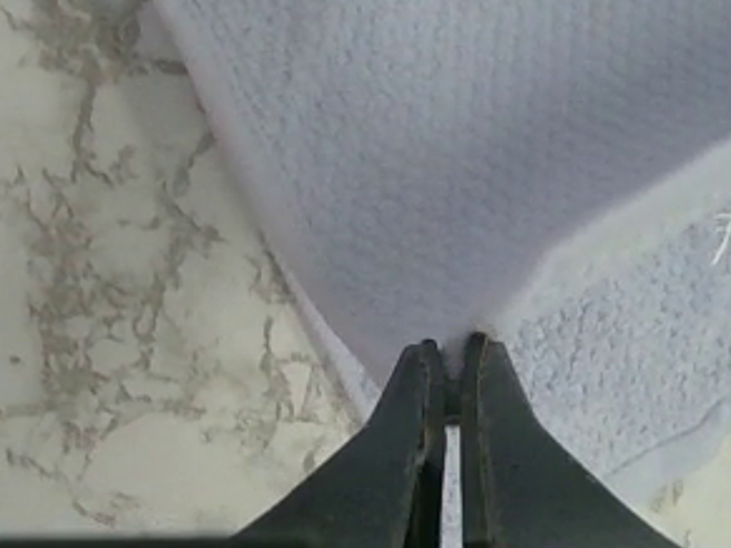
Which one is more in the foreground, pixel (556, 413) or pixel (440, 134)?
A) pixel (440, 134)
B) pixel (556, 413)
A)

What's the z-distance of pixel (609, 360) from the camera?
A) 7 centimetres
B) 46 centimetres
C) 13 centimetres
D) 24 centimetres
D)

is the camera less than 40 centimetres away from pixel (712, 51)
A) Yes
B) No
A)

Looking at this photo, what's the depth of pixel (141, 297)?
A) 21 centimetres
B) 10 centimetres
A)

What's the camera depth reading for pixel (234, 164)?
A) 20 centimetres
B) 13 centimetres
A)

